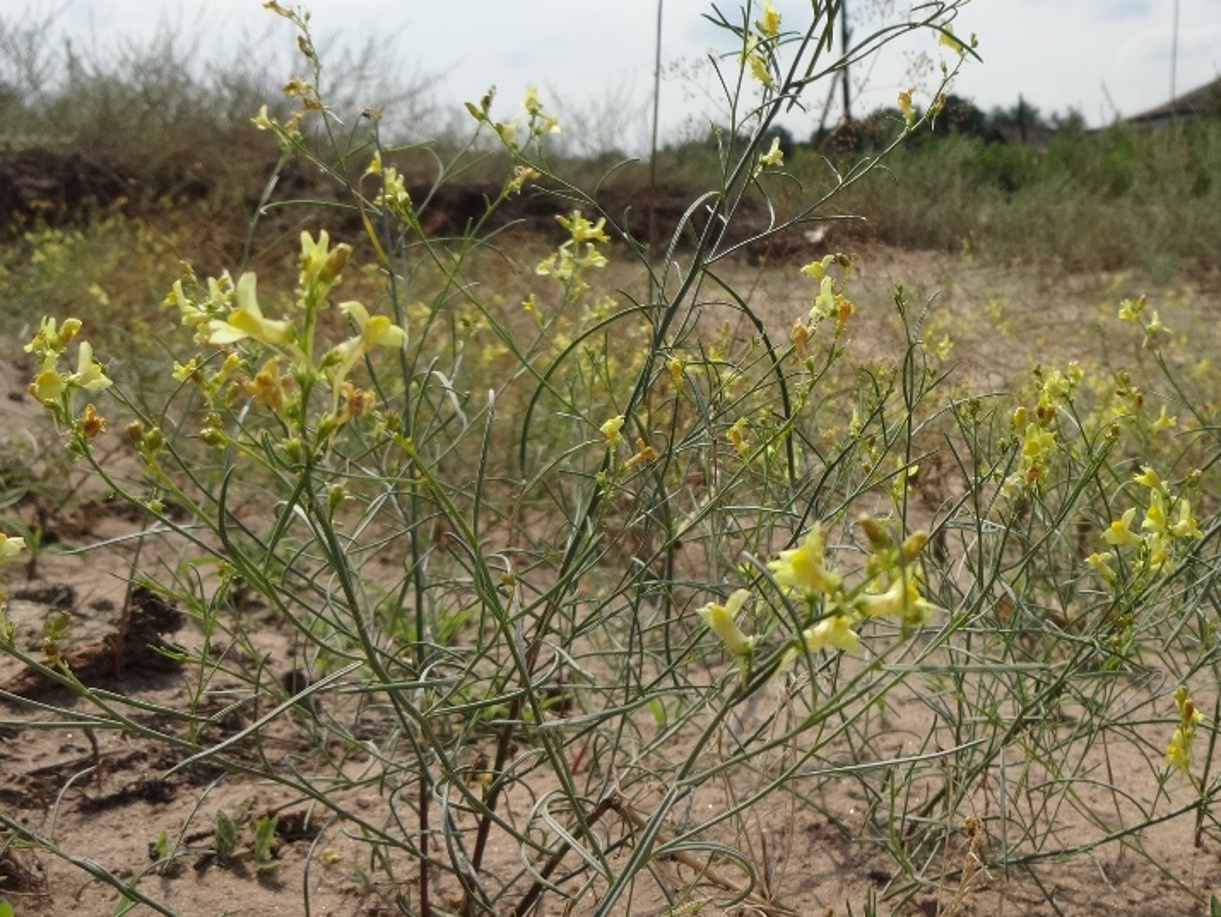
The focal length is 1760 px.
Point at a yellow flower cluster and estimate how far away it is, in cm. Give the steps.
Location: (283, 344)
Edges: (166, 303), (402, 346)
Apparent size = sqrt((402 - 166)^2 + (346 - 303)^2) = 240 px
Physical size: about 5.4 cm
Distance = focal length * physical size / apparent size = 1760 * 5.4 / 240 = 39.6 cm
